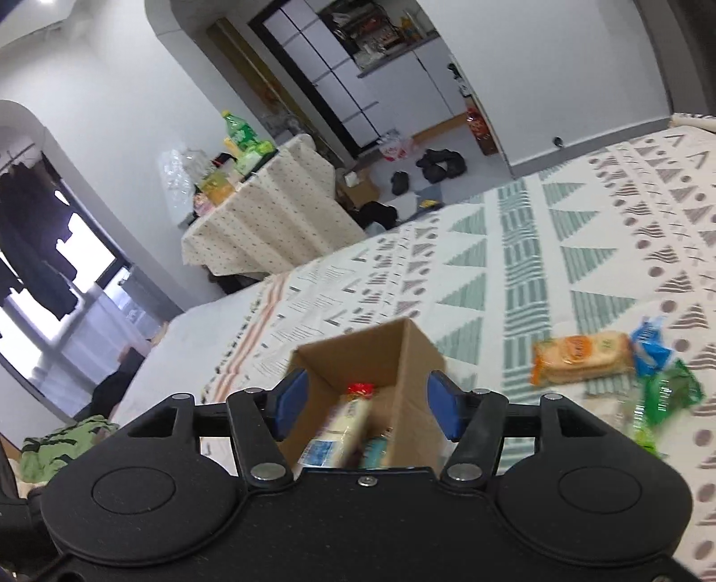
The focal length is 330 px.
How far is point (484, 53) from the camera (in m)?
1.029
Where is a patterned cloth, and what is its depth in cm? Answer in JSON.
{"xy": [284, 219], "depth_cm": 95.7}
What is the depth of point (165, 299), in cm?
193.0
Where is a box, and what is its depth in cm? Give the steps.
Position in the image: (366, 193)
Endpoints: (345, 194), (372, 182)
Size in the image = √((372 − 345)² + (194 − 182)²) = 30 px
True size ≈ 19.4 cm
Depth = focal length × true size ÷ size in the image = 330 × 19.4 ÷ 30 = 213.4 cm
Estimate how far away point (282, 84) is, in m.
2.811
